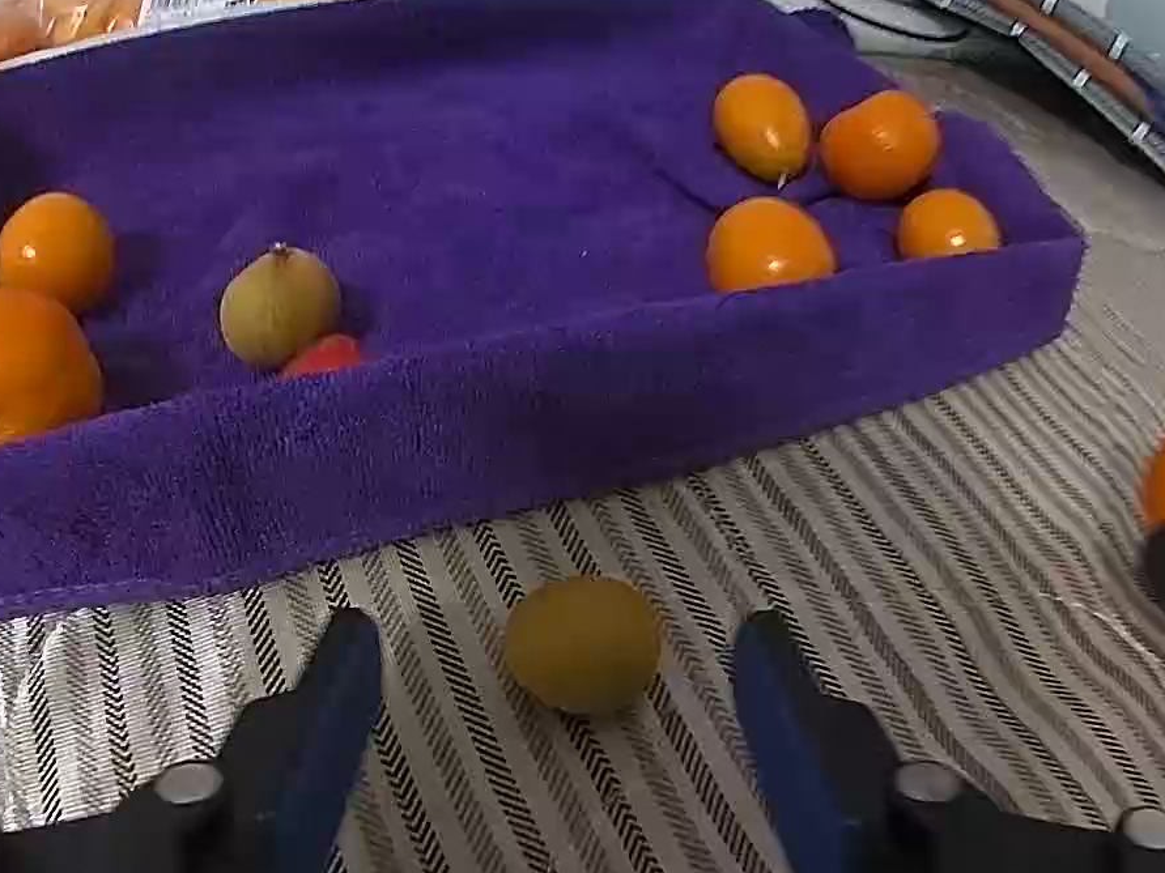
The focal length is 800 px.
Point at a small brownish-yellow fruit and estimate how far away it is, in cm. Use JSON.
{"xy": [281, 302], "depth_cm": 16.3}
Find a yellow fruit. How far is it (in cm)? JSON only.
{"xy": [579, 638], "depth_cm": 12.4}
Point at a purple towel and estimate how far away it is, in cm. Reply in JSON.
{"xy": [506, 178], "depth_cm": 23.6}
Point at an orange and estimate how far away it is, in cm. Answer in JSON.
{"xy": [5, 367], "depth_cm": 12.6}
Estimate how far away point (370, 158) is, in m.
0.240
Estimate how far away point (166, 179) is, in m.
0.230
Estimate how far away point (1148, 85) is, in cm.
30.0
